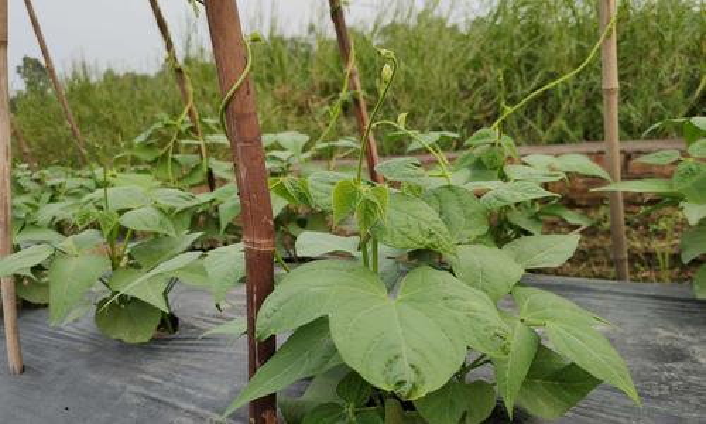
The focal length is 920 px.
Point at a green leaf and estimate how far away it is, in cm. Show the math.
Pixel: (387, 322)
Edge pixels: (266, 300), (503, 342)
Apparent span = sqrt((503 - 266)^2 + (342 - 300)^2) = 241 px
True span ≈ 16.7 cm
Depth = focal length * true span / apparent span = 920 * 16.7 / 241 = 63.8 cm
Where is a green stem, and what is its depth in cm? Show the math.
Pixel: (373, 118)
Edge pixels: (356, 181), (394, 57)
Apparent span = sqrt((394 - 356)^2 + (181 - 57)^2) = 130 px
True span ≈ 9.6 cm
Depth = focal length * true span / apparent span = 920 * 9.6 / 130 = 67.9 cm
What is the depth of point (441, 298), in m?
0.650
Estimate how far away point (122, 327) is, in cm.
91.9
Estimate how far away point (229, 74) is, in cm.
67.7
